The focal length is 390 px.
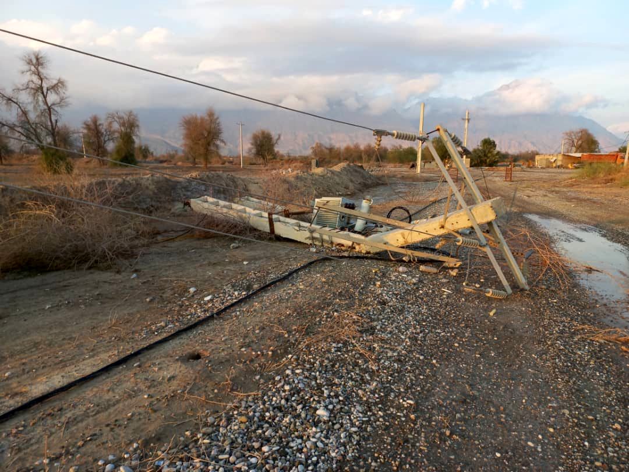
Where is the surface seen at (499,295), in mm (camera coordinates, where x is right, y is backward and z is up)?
(2753, -5734, -889)

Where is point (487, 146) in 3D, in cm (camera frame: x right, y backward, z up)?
(2328, -5175, 1201)

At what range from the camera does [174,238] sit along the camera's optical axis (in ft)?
32.9

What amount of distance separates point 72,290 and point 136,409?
384 centimetres

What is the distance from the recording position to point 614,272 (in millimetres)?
7926

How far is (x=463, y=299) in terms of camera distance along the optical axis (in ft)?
19.5

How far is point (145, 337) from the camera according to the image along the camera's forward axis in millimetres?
4723

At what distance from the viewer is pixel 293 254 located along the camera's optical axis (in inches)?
328

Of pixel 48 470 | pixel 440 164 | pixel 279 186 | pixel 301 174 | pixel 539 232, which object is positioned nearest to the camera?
pixel 48 470

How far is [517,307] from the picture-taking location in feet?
18.7

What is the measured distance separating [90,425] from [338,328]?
2707 mm

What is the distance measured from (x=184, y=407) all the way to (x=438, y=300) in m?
3.92

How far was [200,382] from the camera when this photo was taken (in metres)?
3.74

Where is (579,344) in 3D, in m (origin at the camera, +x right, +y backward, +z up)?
(3.23, -4.71, -1.33)

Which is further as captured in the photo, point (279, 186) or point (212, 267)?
point (279, 186)

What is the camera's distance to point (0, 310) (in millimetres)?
5551

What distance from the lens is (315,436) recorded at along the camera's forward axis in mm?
3061

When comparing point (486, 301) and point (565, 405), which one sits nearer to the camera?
point (565, 405)

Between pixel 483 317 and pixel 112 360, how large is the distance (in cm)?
469

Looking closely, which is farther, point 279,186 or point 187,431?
point 279,186

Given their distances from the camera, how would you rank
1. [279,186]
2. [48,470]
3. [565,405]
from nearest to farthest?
[48,470]
[565,405]
[279,186]

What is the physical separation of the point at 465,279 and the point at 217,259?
4.90m

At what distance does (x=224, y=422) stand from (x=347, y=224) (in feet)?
20.3
